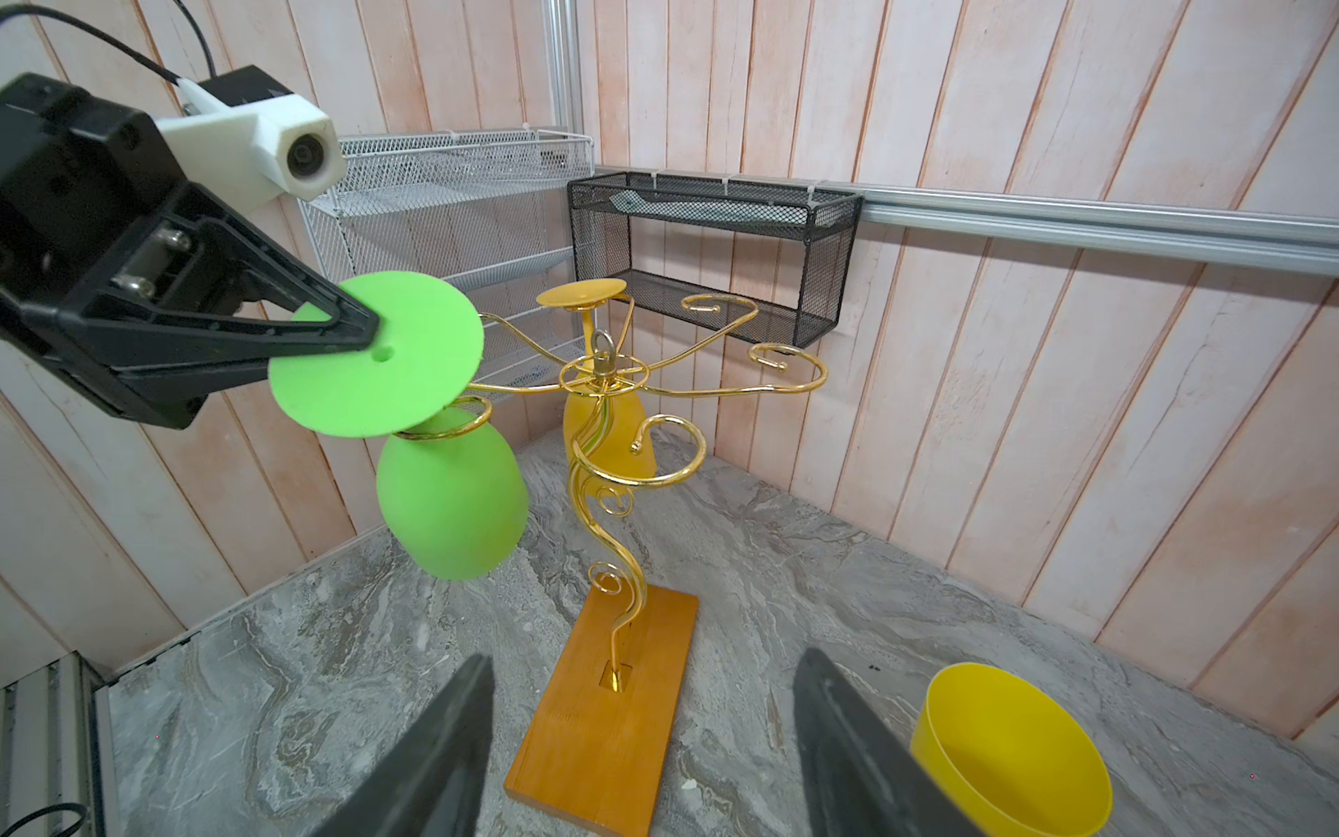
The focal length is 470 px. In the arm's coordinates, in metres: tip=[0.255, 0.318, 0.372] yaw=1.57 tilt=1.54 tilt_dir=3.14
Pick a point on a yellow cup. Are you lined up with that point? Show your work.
Yellow cup: pixel (1001, 748)
Spot straight below the gripper: below the image
Error right in the image ≈ 0.220 m
Error up in the image ≈ 0.108 m
Image right, in the arm's axes = (cos(yaw), sin(yaw)) = (cos(1.57), sin(1.57)) = (0.001, 1.000)
Image up, in the arm's axes = (-sin(yaw), cos(yaw)) = (-1.000, 0.001)
Move = error right × image right + error up × image up = 0.220 × (0.001, 1.000) + 0.108 × (-1.000, 0.001) = (-0.108, 0.220) m
Goal = tip + move = (0.255, 0.318) + (-0.108, 0.220) = (0.147, 0.538) m
Length of the move = √((-0.108)² + 0.220²) = 0.245 m
Lined up (within 0.02 m)? 0.245 ≥ 0.02, so no
